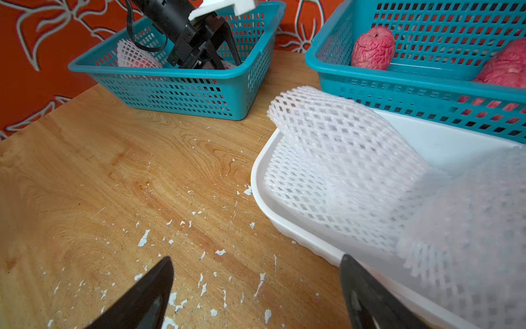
For the white tray at [453, 147] to get to the basket at [205, 93], it must be dragged across the image to the left.
Toward the white tray at [453, 147], the basket at [205, 93] must move in the image in this vertical direction: down.
the white tray at [453, 147] is the destination; in depth from the camera, the basket at [205, 93] goes closer
